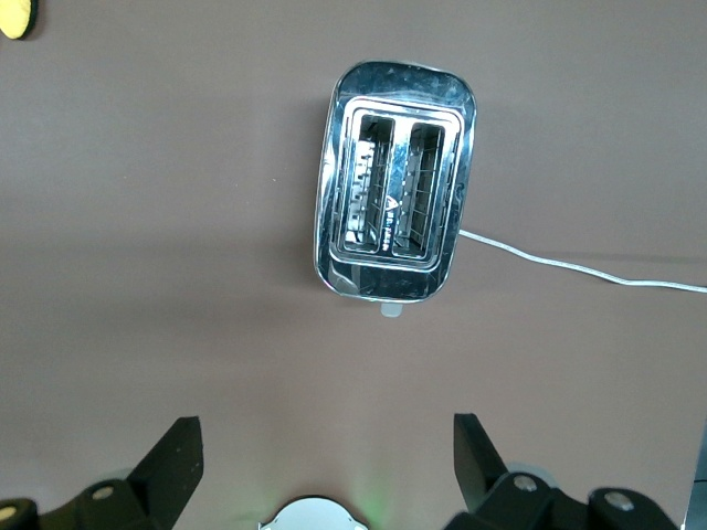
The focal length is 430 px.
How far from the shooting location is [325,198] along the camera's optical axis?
449 millimetres

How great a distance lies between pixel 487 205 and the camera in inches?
25.05

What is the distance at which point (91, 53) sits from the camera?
0.57 meters

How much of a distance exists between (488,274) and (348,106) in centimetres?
36.0

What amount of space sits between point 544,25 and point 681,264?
42.5 cm

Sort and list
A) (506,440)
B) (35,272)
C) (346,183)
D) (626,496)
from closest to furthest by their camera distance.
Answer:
(626,496)
(346,183)
(35,272)
(506,440)

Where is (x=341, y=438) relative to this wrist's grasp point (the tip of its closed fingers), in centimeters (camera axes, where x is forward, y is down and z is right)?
(54.3, 22.6, -1.3)

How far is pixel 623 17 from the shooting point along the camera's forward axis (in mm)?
590

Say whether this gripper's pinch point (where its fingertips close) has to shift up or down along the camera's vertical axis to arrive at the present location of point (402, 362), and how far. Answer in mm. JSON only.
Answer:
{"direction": "down", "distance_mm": 94}

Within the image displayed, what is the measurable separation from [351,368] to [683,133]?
611 mm

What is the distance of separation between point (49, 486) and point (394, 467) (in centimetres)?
57.4

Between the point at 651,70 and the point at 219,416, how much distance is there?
83.5 centimetres

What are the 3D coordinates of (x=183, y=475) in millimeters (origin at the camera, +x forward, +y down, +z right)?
(134, 66, -54)

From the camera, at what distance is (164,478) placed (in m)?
0.12

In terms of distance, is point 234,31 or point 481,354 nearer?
point 234,31

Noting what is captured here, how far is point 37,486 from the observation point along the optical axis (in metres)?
0.70

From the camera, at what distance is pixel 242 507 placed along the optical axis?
0.73 metres

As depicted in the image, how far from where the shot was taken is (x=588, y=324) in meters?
0.68

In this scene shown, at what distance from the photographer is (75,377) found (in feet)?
2.17

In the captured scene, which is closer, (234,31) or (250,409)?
(234,31)

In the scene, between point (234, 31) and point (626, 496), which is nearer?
point (626, 496)

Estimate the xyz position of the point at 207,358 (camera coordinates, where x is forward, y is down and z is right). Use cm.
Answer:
(66.7, 14.3, -23.3)

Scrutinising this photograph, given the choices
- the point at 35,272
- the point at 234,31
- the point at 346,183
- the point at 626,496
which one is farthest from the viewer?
the point at 35,272

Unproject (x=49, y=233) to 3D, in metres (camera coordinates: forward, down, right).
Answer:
(0.613, -0.048, -0.444)

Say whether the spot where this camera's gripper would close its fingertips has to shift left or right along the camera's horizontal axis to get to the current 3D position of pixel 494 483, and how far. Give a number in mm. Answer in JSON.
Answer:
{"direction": "right", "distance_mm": 47}

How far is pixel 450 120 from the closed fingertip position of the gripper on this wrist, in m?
0.36

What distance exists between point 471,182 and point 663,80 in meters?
0.31
